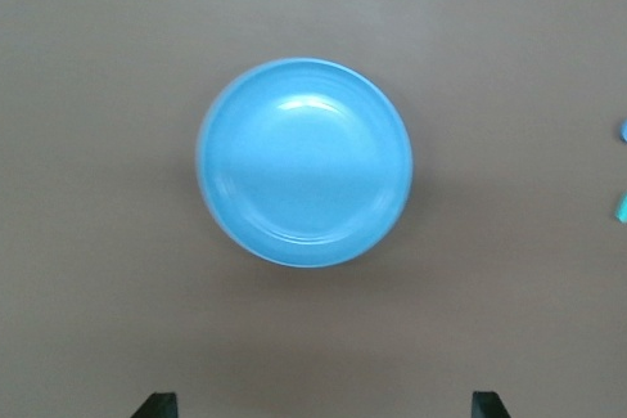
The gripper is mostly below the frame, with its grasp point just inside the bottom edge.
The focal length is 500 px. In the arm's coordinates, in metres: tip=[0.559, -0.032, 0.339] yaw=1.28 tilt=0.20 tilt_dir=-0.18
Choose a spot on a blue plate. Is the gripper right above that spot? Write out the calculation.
Blue plate: pixel (306, 162)
Spot straight below the gripper: (338, 181)
Offset right in the picture ≈ -0.030 m
Offset up in the picture ≈ 0.020 m
Picture right, in the arm's axes = (cos(yaw), sin(yaw)) = (cos(1.28), sin(1.28)) = (0.287, 0.958)
Picture up, in the arm's axes = (-sin(yaw), cos(yaw)) = (-0.958, 0.287)
Move = offset right * picture right + offset up * picture up = -0.030 * (0.287, 0.958) + 0.020 * (-0.958, 0.287) = (-0.028, -0.023) m
New position = tip + move = (0.559, -0.032) + (-0.028, -0.023) = (0.531, -0.055) m
Distance to move = sqrt((-0.028)^2 + (-0.023)^2) = 0.036 m
Lined up (within 0.02 m)? 0.036 >= 0.02, so no
